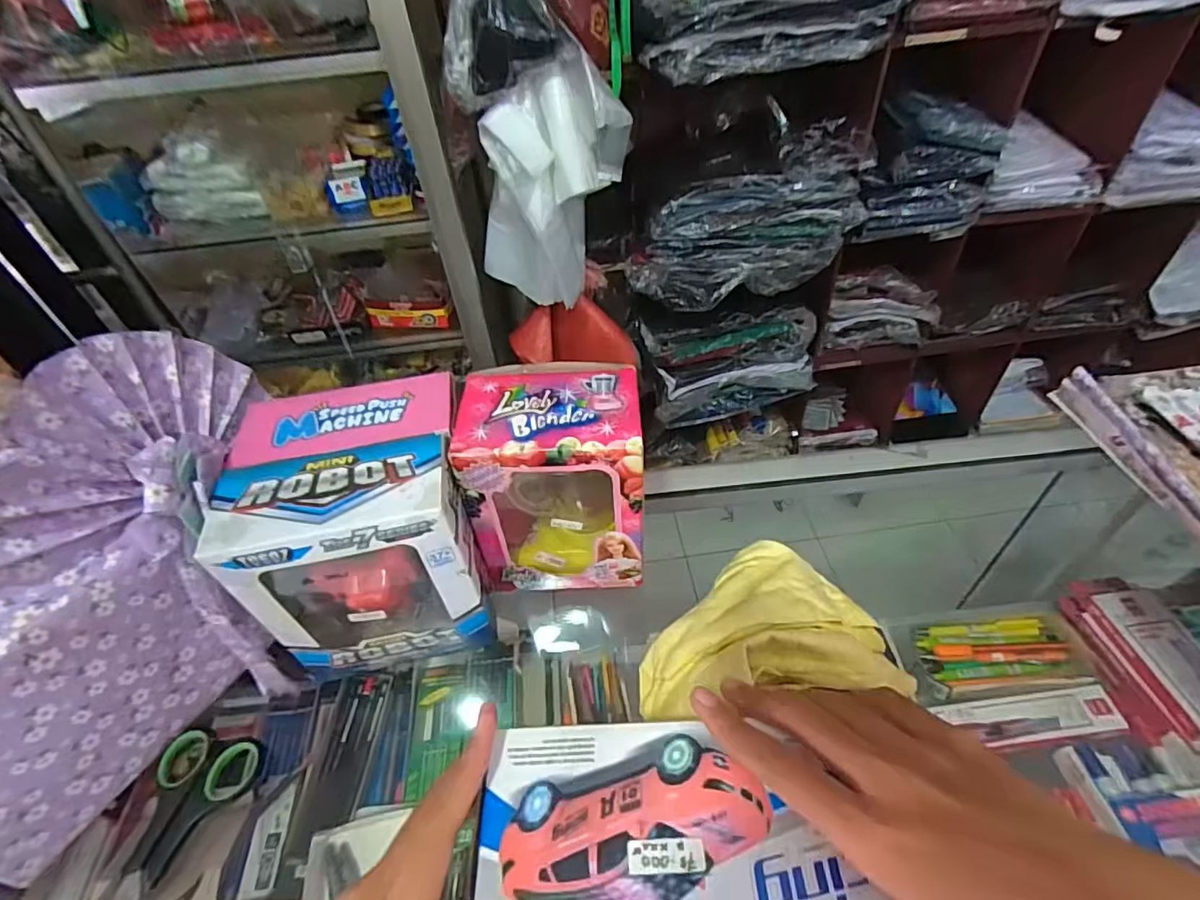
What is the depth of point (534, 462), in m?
0.334
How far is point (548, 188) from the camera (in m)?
0.836
